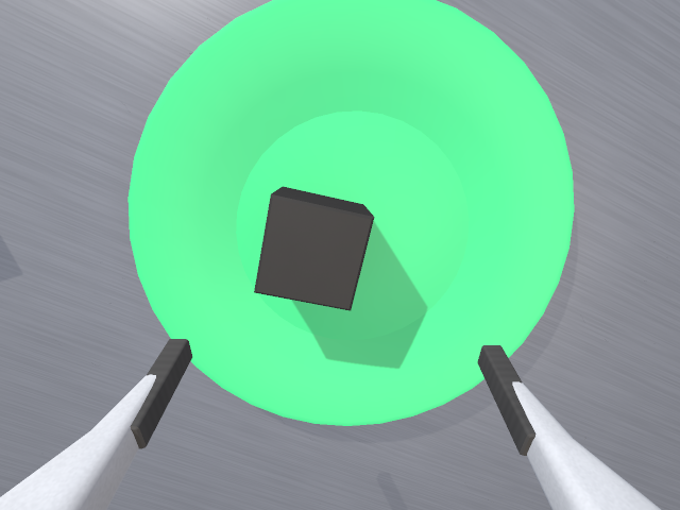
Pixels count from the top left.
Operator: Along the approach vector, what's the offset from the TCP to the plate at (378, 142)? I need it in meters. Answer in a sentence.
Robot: The plate at (378, 142) lies ahead of the gripper tips, along the gripper axis, by 0.115 meters.
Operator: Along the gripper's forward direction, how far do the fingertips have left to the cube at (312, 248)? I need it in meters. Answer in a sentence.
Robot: The along-axis distance from the fingertips to the cube at (312, 248) works out to 0.056 meters.
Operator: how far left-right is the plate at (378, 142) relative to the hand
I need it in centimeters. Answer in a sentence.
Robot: The left/right displacement of the plate at (378, 142) relative to the tool tip is 2.3 centimeters to the right.
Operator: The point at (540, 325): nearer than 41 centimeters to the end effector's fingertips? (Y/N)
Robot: Y.
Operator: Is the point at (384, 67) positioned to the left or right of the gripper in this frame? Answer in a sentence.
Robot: Relative to the end effector, the point at (384, 67) falls on the right.
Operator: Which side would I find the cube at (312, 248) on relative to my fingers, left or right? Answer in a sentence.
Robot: In this image, the cube at (312, 248) sits on the gripper's left.
